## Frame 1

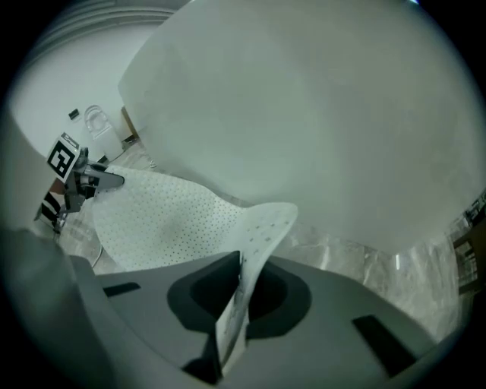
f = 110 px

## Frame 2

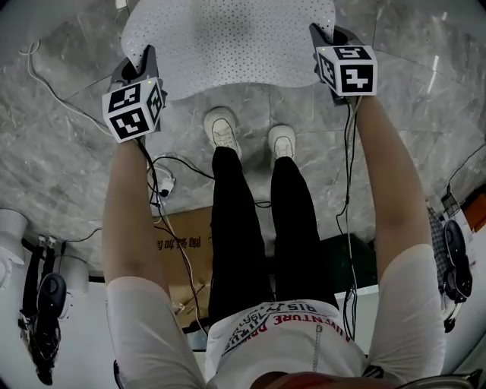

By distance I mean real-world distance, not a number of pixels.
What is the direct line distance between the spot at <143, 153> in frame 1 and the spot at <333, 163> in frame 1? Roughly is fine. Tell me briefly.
I'd say 148 centimetres.
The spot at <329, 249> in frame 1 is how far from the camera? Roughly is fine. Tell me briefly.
Its depth is about 36 centimetres.
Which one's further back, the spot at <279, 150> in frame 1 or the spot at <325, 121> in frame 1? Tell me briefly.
The spot at <279, 150> in frame 1 is further.
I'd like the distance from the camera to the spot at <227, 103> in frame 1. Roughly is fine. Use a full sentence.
The camera is 23 centimetres from the spot at <227, 103> in frame 1.
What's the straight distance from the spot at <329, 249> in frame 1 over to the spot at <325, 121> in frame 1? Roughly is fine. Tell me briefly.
44 centimetres
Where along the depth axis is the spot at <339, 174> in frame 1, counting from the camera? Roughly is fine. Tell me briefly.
Estimated at 22 centimetres.
